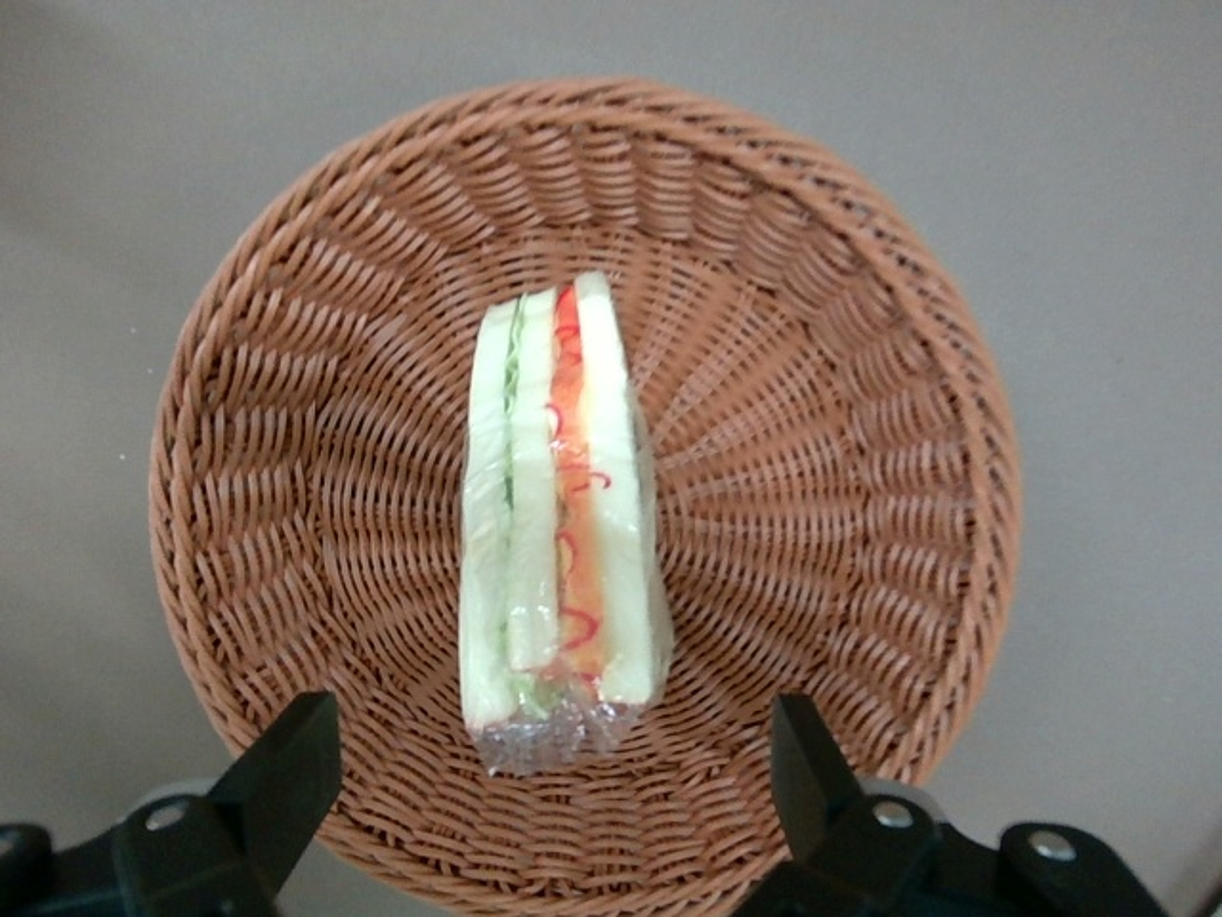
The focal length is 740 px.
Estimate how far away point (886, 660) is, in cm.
26.6
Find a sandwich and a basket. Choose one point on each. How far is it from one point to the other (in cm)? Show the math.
Sandwich: pixel (562, 514), depth ≈ 19.4 cm
Basket: pixel (820, 442), depth ≈ 27.6 cm
Difference across the image ≈ 9.3 cm
Depth difference = 27.6 − 19.4 = 8.2 cm
Total distance = √(difference across the image² + depth difference²) = √(9.3² + 8.2²) = 12.4 cm
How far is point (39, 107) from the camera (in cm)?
28.7
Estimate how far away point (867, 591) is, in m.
0.281
